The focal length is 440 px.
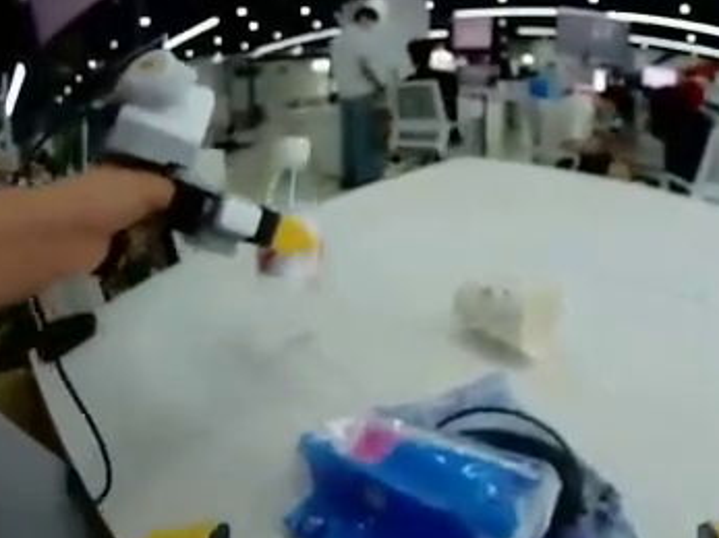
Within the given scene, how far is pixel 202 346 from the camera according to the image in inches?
17.63

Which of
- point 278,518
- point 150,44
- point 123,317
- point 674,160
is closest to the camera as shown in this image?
point 278,518

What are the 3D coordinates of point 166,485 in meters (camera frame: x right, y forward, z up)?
(-0.152, 0.277, -0.149)

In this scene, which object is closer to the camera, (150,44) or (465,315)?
(465,315)

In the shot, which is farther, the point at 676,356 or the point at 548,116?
the point at 548,116

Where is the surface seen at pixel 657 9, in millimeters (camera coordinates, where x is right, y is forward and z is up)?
(3398, 3905, 3535)

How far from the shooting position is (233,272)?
2.057 ft

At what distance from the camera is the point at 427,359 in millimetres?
380

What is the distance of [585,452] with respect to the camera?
253 mm

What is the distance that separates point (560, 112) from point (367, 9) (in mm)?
2021

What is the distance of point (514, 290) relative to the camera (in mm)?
357

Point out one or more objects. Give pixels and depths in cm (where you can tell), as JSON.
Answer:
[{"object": "blue packet", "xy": [419, 524], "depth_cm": 18.4}, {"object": "paper ball", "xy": [510, 315], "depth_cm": 34.8}, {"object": "black cable", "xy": [529, 452]}]

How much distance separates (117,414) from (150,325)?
0.166 meters

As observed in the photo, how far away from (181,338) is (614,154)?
2.627 meters

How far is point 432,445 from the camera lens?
0.775 ft

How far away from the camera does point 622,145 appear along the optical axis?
233.8cm

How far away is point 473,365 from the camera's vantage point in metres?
0.364

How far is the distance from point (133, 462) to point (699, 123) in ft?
8.576
